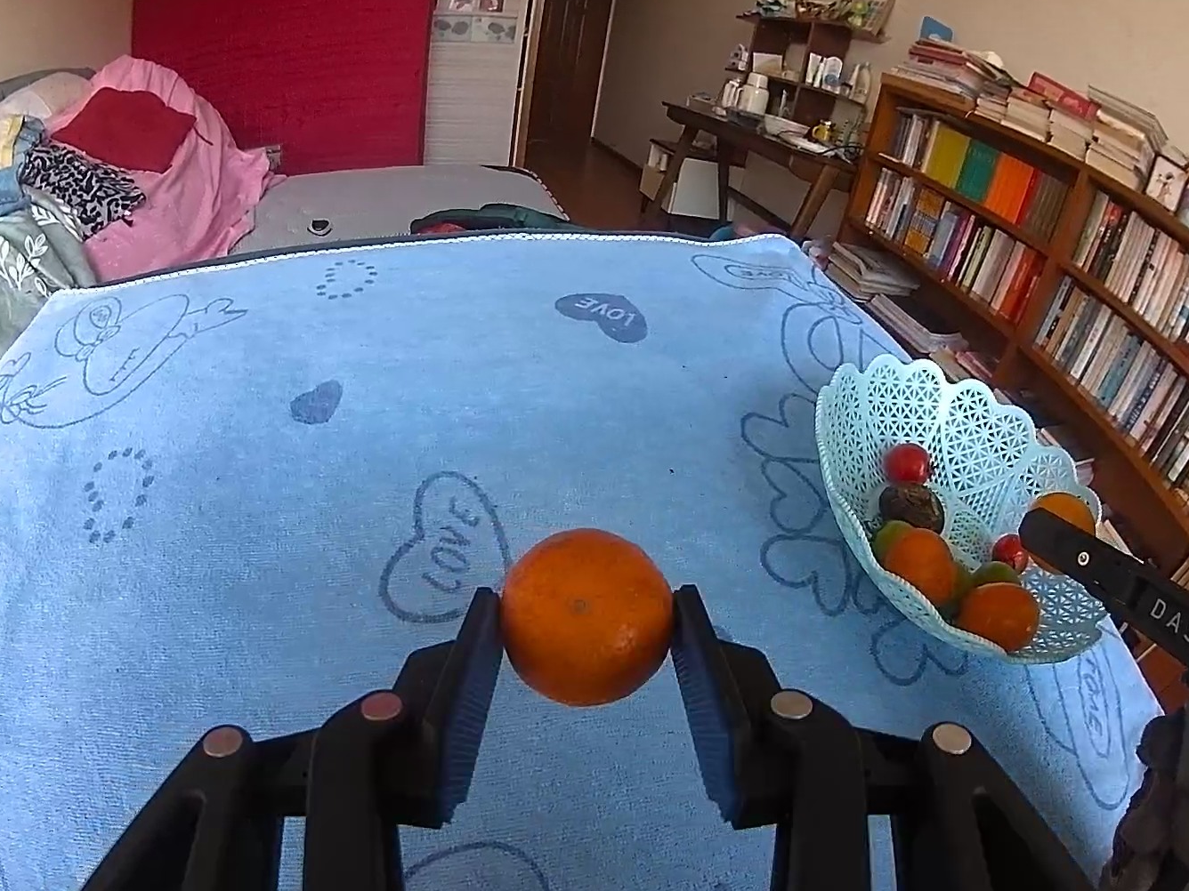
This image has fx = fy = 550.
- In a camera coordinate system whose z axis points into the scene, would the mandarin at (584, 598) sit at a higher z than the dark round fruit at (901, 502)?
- No.
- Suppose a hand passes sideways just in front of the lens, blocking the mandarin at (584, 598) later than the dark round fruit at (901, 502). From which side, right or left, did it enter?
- Right.
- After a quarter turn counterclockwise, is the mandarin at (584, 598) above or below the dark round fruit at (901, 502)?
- Below.
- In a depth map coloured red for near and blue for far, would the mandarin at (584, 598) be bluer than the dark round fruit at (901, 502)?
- No.
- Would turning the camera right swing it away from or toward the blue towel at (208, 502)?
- Away from.
